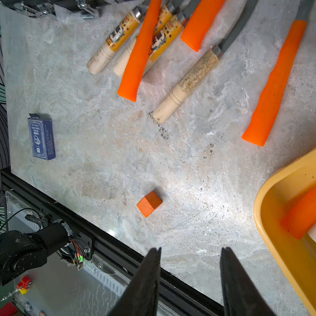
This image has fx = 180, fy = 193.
The depth gap between the orange cube @ column 150, row 203 and the farther blue box @ column 42, row 137 is 15 cm.
In the real scene, the orange cube @ column 150, row 203 and the blue box @ column 42, row 137 are separated by 32 cm, point to point.
Measured from the camera, pixel column 289, row 289 is 25 cm away.
Relative to the camera, pixel column 202, row 89 sits at a depth of 26 cm.
